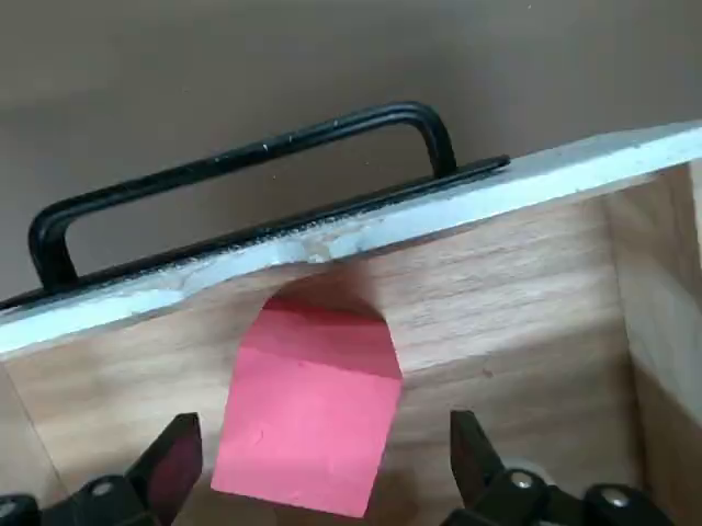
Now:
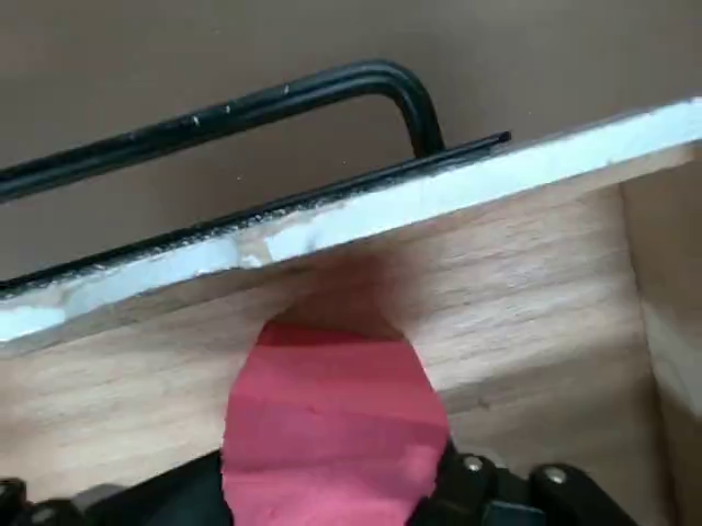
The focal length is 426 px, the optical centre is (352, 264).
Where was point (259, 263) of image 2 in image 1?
[321, 260]
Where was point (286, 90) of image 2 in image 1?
[335, 123]
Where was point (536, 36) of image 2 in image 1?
[543, 49]
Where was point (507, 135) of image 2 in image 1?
[507, 159]
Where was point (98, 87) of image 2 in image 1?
[153, 96]
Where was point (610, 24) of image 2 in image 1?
[611, 38]
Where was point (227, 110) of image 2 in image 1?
[290, 139]
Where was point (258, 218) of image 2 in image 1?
[313, 224]
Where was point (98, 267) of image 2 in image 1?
[192, 260]
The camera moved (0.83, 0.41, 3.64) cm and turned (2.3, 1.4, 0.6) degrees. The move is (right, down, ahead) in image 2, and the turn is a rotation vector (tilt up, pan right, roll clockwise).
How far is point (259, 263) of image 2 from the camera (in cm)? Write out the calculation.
In image 1: (321, 260)
Lens distortion: small
Without the rotation = (321, 260) rotated by (-2.3, -1.4, -0.6) degrees = (311, 277)
Disparity in x = 311 - 259 = 52 px
Pixels from centre = 311 - 352 = -41 px
Depth = (focal length * move right - pixels from centre * move ahead) / disparity = (426 * 0.83 - (-41) * 3.64) / 52 = (353.58 - (-149.24)) / 52 = 502.82 / 52 = 9.7 cm
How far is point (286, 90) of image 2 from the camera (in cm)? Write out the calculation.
In image 1: (335, 123)
Lens distortion: small
Without the rotation = (335, 123) rotated by (-2.3, -1.4, -0.6) degrees = (323, 142)
Disparity in y = 142 - 90 = 52 px
Pixels from centre = 142 - 264 = -122 px
Depth = (focal length * move down - pixels from centre * move ahead) / disparity = (426 * 0.41 - (-122) * 3.64) / 52 = (174.66 - (-444.08)) / 52 = 618.74 / 52 = 11.9 cm
